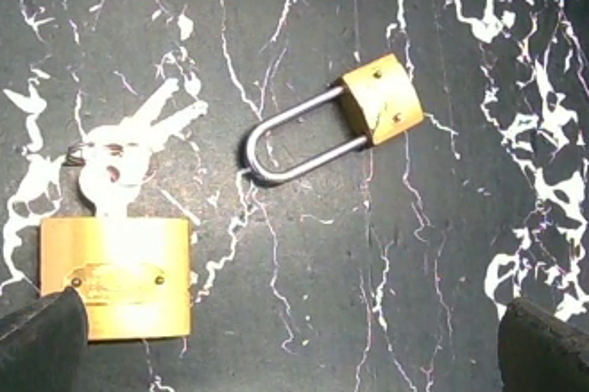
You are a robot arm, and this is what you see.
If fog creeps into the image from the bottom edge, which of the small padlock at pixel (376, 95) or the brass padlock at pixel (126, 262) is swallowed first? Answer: the brass padlock
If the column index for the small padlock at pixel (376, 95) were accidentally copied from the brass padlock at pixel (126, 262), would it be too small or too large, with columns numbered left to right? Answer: too small
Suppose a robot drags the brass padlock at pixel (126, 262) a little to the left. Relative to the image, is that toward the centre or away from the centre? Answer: away from the centre
